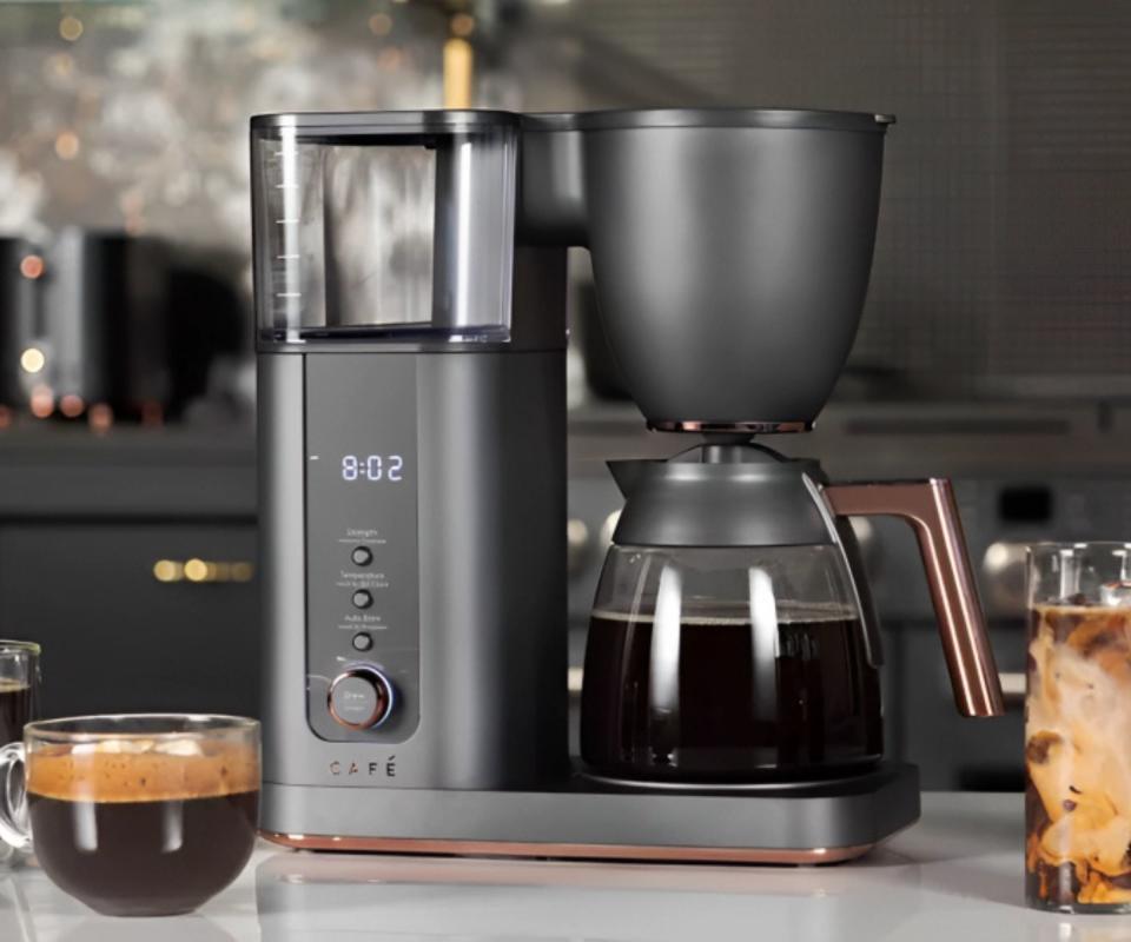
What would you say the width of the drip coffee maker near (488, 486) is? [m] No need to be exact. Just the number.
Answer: 0.3
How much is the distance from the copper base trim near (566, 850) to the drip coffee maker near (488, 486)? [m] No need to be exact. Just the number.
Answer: 0.2
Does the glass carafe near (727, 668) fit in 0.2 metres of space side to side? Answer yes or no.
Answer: Yes.
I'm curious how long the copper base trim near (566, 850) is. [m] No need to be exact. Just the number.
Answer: 0.3
